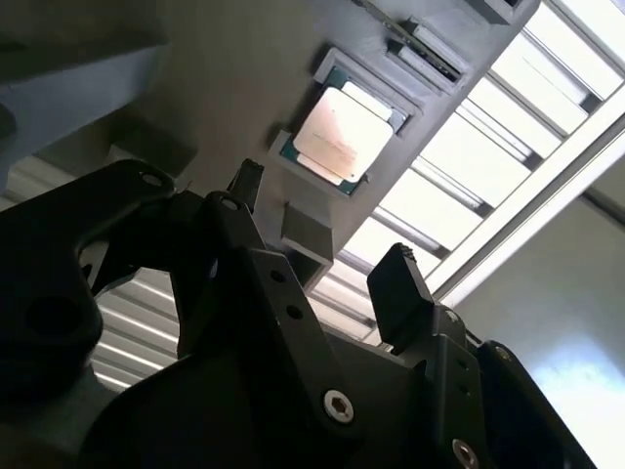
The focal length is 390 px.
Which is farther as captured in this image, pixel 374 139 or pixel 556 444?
pixel 374 139

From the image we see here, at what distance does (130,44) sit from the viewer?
0.16 meters

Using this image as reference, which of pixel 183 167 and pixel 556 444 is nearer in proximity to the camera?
pixel 556 444

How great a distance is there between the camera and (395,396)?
0.08 meters

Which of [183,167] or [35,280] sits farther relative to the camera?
[183,167]

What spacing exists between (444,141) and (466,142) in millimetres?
13

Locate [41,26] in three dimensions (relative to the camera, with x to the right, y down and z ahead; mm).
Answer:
(-133, -102, 188)

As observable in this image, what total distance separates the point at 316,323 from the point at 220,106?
0.16 metres

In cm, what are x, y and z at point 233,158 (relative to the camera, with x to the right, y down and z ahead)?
(-4.5, -4.3, 22.2)

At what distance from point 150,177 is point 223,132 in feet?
0.39

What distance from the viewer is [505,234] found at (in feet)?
0.84

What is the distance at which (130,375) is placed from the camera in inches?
13.06

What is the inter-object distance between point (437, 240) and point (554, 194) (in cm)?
7.6

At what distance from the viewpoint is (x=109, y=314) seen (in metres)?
0.29

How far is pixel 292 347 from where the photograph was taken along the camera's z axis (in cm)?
6.8

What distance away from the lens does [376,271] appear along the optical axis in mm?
155

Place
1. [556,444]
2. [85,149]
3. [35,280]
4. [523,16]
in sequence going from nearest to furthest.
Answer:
[35,280] < [556,444] < [523,16] < [85,149]

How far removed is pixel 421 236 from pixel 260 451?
21.6cm

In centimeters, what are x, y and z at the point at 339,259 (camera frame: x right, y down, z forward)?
(1.9, 1.8, 26.8)

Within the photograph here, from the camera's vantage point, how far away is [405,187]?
0.783ft

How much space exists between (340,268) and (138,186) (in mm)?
191

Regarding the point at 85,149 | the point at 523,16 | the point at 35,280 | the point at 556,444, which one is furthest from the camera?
the point at 85,149

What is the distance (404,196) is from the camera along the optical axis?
0.24m
